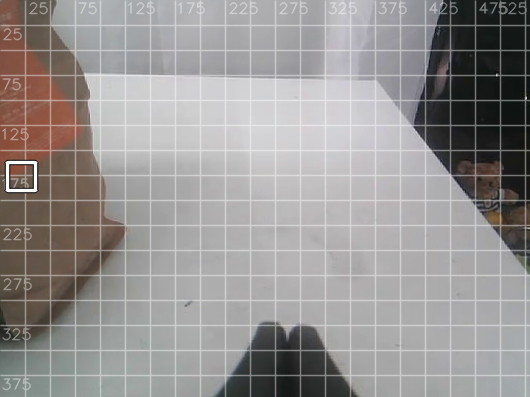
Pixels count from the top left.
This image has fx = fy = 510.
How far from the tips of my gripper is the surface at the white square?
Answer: 23.2 cm
